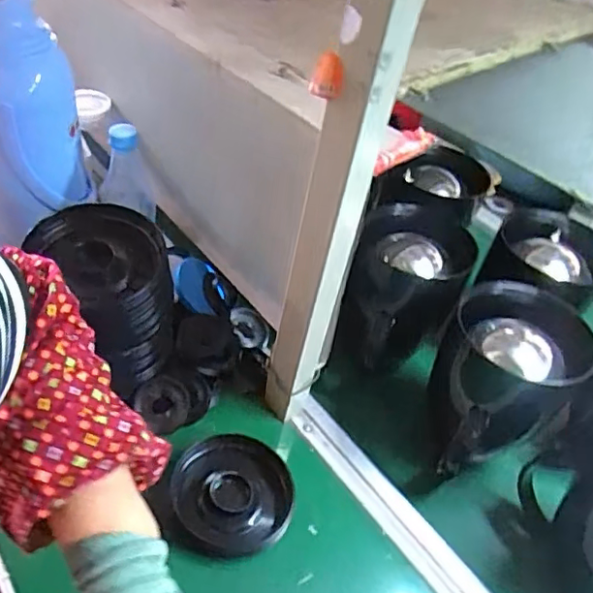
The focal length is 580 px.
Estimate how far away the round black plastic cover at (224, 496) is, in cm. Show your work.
Edges: (167, 493), (295, 493)
True size ≈ 12.8 cm
Size in the image = 295 − 167 = 128 px
Depth = focal length × true size ÷ size in the image = 580 × 12.8 ÷ 128 = 58.0 cm
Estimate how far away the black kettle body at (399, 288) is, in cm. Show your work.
Edges: (429, 209), (364, 372)
True size ≈ 20.7 cm
Size in the image = √((429 − 364)² + (372 − 209)²) = 175 px
Depth = focal length × true size ÷ size in the image = 580 × 20.7 ÷ 175 = 68.6 cm
